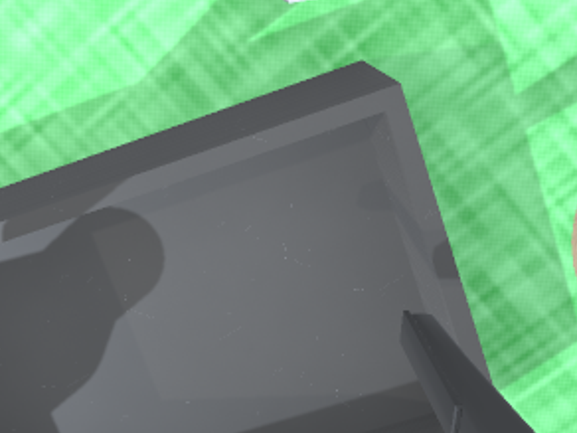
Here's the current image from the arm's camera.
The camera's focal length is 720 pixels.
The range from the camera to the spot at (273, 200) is 21.4 cm.
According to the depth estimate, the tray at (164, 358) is 22.8 cm from the camera.
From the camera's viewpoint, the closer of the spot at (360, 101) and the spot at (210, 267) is the spot at (360, 101).
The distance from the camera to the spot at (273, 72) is 20.4 cm.
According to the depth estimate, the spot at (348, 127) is 20.9 cm from the camera.
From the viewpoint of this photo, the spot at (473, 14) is 20.5 cm away.
